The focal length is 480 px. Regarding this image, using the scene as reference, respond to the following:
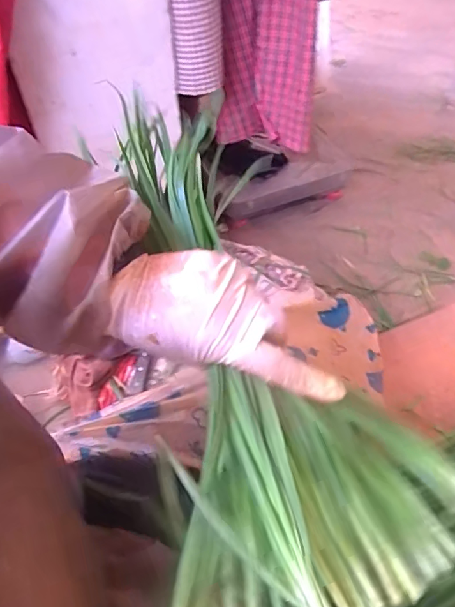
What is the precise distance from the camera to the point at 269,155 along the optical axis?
4.654 ft

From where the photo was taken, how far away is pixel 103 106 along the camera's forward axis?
792mm

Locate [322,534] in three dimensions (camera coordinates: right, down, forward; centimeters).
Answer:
(5.3, 12.8, 27.7)

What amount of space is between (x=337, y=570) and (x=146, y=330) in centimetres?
17.6

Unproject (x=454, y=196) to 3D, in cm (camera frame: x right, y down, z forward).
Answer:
(74.1, -35.3, 156.8)

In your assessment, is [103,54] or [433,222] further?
[433,222]

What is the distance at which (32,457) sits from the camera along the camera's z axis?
1.003ft

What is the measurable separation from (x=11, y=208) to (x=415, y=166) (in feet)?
5.38

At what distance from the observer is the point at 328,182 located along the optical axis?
4.741ft

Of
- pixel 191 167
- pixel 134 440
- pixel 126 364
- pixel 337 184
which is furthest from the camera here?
pixel 337 184

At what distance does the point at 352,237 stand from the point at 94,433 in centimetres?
111.6

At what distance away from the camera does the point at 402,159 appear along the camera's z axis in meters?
1.73

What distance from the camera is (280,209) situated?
1.49 metres

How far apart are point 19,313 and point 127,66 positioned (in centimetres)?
61.0

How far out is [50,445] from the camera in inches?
12.86

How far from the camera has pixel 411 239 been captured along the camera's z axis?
55.64 inches

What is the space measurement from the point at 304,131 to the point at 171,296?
763 mm

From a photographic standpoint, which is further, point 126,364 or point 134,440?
point 126,364

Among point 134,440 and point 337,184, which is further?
point 337,184

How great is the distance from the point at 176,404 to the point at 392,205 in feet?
4.09

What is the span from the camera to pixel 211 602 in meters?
0.28

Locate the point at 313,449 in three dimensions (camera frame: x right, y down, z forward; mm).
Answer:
(53, 89, 304)

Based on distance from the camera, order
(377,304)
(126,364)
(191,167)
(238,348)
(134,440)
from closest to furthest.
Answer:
(238,348) < (191,167) < (134,440) < (126,364) < (377,304)
